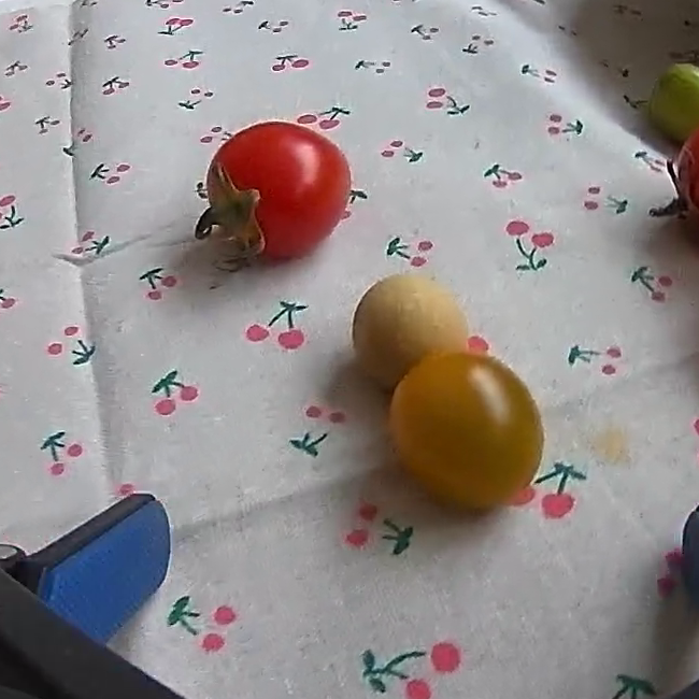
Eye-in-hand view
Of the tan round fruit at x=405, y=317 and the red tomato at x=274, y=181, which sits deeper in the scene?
red tomato
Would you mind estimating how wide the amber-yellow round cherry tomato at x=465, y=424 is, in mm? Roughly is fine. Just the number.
31
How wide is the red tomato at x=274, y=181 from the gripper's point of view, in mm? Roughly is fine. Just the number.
38
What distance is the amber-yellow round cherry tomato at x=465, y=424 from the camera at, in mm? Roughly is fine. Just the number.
148
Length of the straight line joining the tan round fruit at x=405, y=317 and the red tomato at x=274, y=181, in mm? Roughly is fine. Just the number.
55
